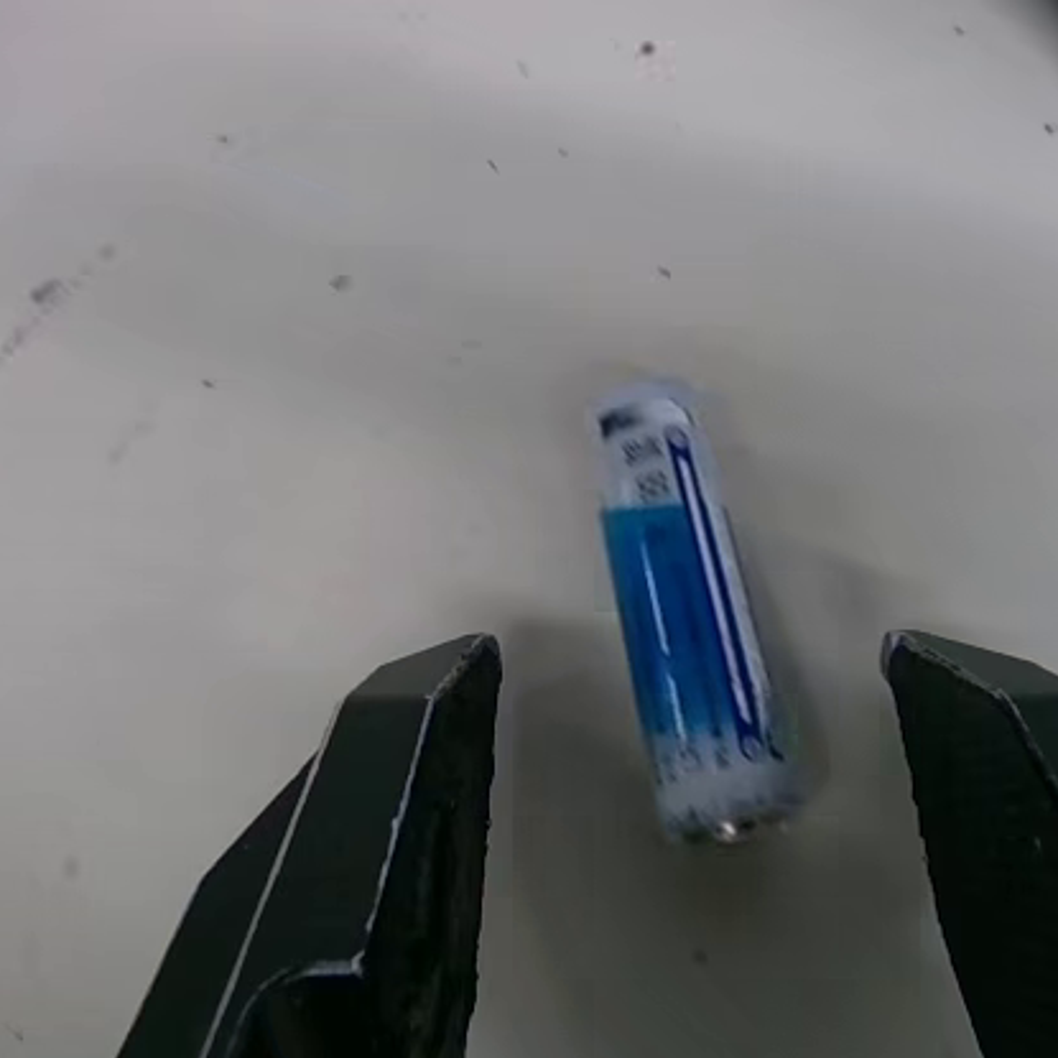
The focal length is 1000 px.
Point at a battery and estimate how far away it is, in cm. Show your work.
Location: (689, 613)
Endpoints: (622, 628), (747, 601)
Span in pixels = √((747 - 622)² + (628 - 601)²) = 128 px
True span ≈ 1.4 cm
Depth = focal length × true span / span in pixels = 1000 × 1.4 / 128 = 10.9 cm
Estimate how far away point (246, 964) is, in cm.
6.0
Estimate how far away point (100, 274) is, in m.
0.14
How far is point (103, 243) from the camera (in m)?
0.14
